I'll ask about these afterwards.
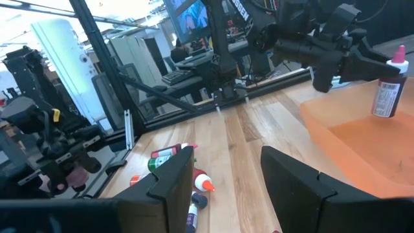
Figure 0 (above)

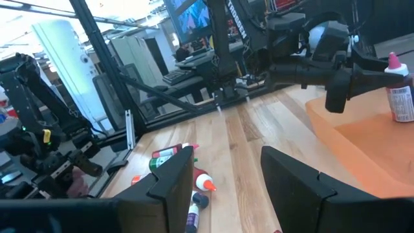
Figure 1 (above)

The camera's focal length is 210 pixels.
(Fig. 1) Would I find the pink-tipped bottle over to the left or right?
Right.
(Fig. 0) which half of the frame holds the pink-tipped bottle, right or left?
Right.
